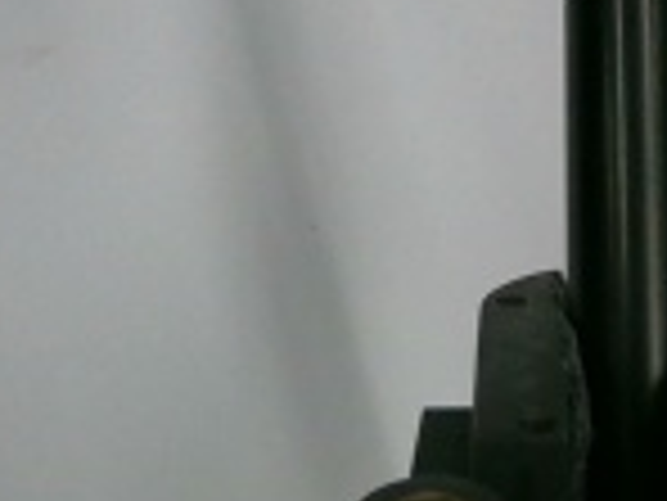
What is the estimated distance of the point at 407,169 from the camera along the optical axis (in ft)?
0.593

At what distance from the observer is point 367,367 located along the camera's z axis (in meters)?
0.169

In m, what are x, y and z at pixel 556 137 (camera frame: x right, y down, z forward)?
(0.044, -0.022, 0.189)

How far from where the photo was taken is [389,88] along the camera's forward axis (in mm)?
185

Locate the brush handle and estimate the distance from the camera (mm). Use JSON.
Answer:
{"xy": [633, 322], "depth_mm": 80}

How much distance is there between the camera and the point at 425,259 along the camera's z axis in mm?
176

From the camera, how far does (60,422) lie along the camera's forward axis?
158 millimetres

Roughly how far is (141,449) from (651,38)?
107 mm

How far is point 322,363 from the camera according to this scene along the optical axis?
0.168 m

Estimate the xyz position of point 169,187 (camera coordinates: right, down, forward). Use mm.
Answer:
(-26, -10, 172)

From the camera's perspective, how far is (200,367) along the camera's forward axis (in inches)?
6.45

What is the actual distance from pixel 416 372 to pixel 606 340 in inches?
3.57

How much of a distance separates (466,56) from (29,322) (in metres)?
0.091

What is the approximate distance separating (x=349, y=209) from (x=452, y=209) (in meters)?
0.019

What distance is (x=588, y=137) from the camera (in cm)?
8.4
